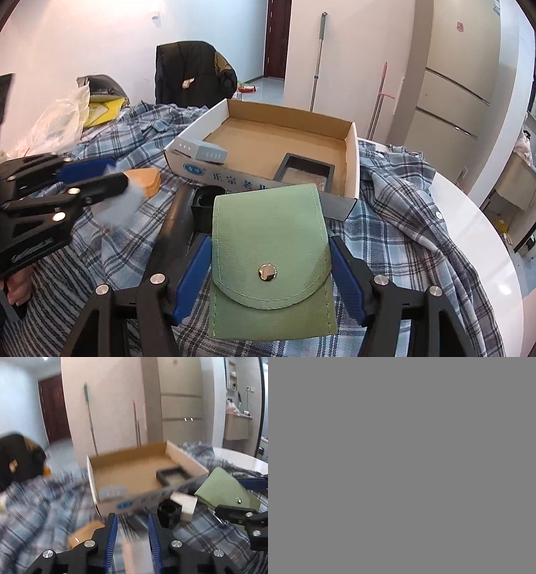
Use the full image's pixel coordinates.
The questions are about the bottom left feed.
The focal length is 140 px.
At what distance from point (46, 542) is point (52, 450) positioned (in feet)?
12.29

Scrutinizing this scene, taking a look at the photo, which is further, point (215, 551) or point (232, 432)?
point (232, 432)

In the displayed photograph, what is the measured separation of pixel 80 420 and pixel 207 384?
1.64 m

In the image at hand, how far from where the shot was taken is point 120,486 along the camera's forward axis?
0.23m

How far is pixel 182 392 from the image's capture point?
47.70 inches

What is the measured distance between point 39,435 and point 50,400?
3.766 feet

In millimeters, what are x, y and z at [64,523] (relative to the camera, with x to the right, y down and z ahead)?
(-121, 97, 207)

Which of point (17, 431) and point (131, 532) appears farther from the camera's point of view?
point (17, 431)

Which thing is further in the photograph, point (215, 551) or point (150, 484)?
point (150, 484)

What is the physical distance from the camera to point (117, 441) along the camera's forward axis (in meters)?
1.74

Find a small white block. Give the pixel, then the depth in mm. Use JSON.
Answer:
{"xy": [185, 504], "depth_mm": 222}

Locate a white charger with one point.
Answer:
[138,555]

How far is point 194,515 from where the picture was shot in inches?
8.77

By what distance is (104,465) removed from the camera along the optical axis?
0.38m

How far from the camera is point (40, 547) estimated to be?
0.552 feet

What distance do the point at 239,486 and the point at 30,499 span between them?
1.353ft

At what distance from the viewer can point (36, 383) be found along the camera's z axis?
287.9 centimetres

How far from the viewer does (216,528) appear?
0.19m

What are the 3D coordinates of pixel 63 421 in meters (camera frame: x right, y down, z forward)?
(-2.077, -1.362, 3.671)
